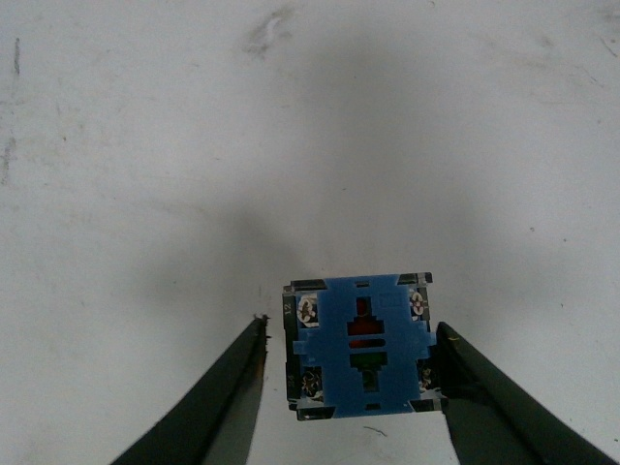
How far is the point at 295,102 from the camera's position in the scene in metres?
0.172

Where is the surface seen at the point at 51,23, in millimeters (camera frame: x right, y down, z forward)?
(-120, -100, 178)

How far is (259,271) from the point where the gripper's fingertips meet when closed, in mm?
64

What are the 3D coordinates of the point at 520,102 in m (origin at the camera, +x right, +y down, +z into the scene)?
(0.096, -0.062, 0.175)

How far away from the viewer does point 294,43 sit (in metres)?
0.179

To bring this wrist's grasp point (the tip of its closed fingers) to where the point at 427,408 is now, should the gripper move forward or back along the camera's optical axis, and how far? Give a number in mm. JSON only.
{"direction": "back", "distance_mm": 18}

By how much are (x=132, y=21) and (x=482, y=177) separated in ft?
0.576

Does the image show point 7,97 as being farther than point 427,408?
Yes

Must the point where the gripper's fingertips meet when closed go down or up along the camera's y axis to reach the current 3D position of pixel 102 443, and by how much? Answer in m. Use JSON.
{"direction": "down", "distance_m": 0.057}

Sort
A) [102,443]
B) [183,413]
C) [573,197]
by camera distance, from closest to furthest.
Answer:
1. [183,413]
2. [102,443]
3. [573,197]

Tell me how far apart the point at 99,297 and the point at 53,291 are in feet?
0.063

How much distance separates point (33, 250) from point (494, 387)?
0.174 m

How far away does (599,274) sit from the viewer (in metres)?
0.160

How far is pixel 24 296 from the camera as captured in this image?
6.10 inches

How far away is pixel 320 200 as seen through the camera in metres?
0.164

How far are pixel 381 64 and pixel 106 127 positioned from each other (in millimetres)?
127

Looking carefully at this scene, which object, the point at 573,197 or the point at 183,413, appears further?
the point at 573,197

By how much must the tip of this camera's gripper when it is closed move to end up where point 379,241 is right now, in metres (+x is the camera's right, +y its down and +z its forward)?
(0.020, -0.020, 0.059)

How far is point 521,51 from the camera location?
0.590ft

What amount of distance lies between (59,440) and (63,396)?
1.6 centimetres

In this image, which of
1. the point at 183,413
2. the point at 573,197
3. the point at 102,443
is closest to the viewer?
the point at 183,413

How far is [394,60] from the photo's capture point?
17.7cm

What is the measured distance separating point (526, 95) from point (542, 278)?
84 millimetres

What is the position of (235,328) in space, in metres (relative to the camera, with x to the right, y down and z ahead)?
(-0.030, 0.036, 0.153)

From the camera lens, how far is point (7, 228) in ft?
0.525

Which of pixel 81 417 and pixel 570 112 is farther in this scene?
pixel 570 112

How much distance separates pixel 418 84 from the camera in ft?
0.575
